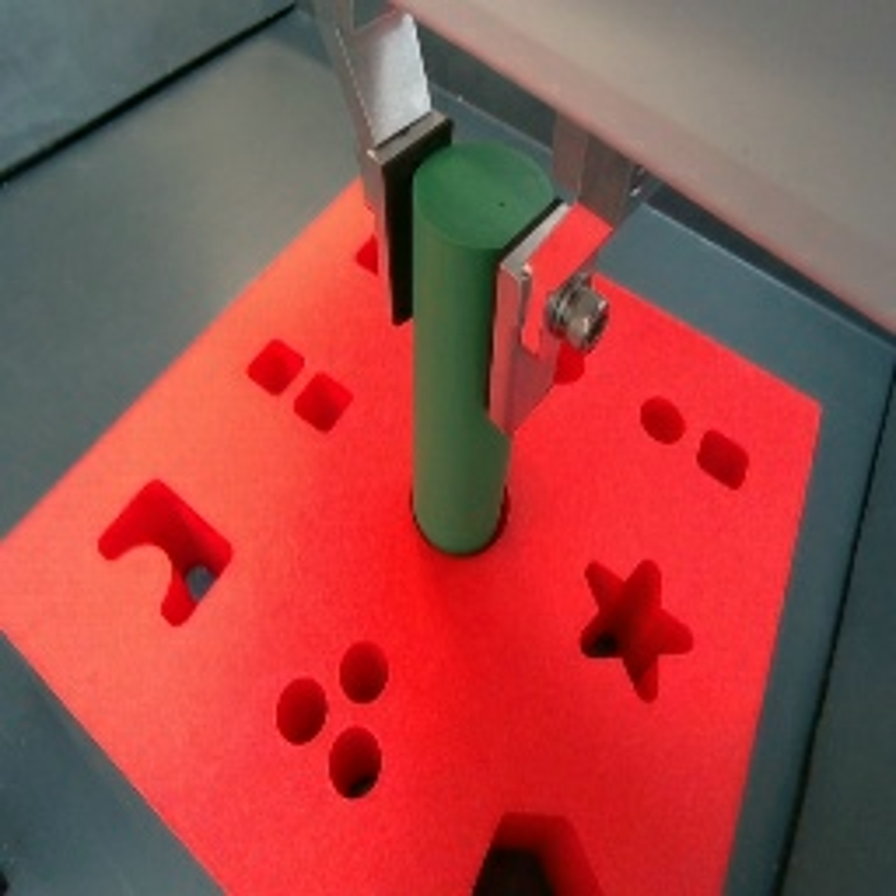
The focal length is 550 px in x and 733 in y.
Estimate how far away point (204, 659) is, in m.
0.17
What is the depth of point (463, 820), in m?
0.15
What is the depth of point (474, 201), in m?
0.12
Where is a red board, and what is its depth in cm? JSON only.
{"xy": [351, 705], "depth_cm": 16.4}
